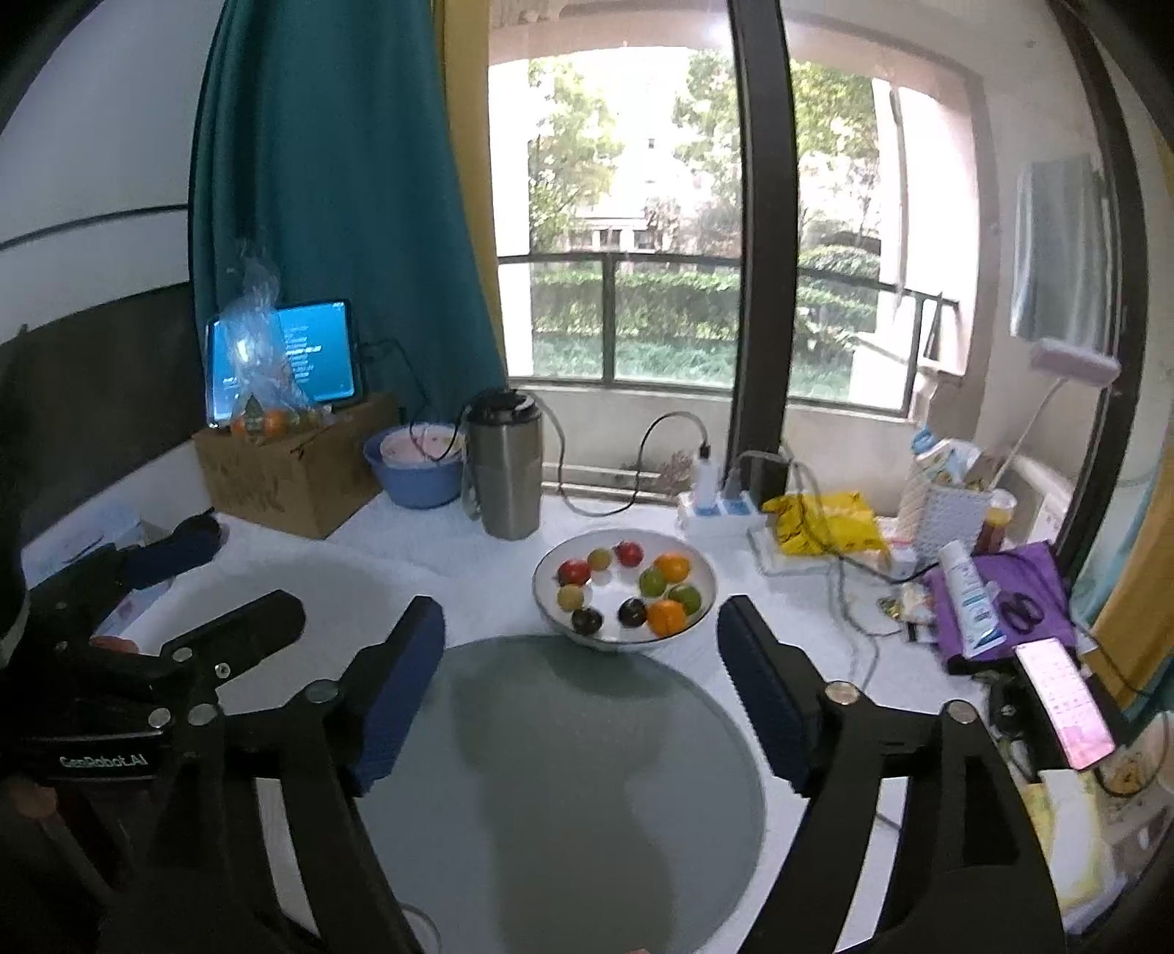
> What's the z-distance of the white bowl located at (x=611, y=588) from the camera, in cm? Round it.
Its depth is about 45 centimeters.
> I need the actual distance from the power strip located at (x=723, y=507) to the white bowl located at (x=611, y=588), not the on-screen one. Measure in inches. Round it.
It comes to 8 inches.
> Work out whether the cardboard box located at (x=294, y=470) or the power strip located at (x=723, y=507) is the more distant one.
The power strip is further.
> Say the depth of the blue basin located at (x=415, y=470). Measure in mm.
538 millimeters or so.
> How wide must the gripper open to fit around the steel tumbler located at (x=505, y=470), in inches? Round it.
roughly 4 inches
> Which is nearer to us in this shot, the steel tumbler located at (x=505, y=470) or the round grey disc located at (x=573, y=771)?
The nearer one is the round grey disc.
